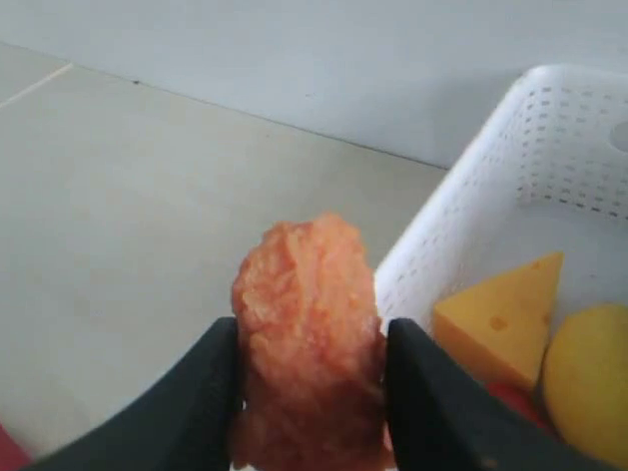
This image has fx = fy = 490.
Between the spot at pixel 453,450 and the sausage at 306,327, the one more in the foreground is the spot at pixel 453,450.
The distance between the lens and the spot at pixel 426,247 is 20.9 centimeters.
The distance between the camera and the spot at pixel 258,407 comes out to 9.8 centimeters.
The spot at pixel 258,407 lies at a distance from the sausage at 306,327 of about 1.8 centimeters.
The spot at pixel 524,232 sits 29.4 centimeters from the camera.
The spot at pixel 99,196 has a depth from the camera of 38.9 centimeters.
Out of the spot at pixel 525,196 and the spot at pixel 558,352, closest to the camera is the spot at pixel 558,352.
